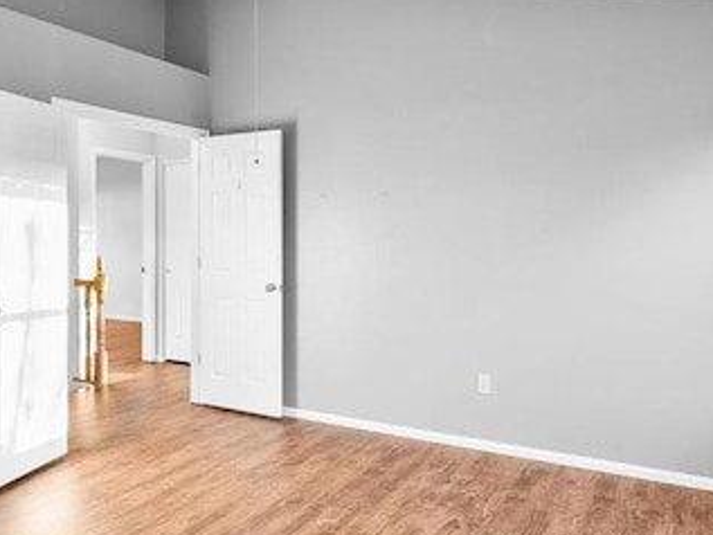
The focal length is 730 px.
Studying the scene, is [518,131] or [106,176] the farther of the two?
[106,176]

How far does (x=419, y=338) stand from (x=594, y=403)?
3.55 ft

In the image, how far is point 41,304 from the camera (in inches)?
154

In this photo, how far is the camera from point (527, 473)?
4.46 m

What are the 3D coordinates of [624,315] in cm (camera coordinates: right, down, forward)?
(147, 26, 448)

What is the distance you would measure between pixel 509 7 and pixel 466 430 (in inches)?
104

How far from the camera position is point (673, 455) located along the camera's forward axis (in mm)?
4426

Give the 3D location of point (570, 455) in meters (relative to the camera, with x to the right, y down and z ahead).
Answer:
(1.21, 1.09, 4.65)

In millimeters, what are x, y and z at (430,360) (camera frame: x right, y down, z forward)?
(452, 599, 4958)

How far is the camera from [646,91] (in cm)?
434

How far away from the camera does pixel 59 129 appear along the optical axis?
13.0 feet

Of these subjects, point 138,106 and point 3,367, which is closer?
point 3,367

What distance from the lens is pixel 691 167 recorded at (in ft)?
14.0

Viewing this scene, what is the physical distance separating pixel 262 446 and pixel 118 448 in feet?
2.97

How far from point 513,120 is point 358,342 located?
179 cm

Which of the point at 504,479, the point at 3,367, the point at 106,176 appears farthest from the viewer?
the point at 106,176

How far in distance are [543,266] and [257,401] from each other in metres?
2.21

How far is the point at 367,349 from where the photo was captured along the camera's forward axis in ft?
16.9

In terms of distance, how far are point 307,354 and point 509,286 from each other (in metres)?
1.51

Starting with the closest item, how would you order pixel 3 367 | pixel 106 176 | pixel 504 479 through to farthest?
pixel 3 367 → pixel 504 479 → pixel 106 176

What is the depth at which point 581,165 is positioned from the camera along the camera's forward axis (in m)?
4.51

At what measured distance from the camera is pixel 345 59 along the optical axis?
16.7 ft

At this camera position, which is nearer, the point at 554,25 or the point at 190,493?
the point at 190,493
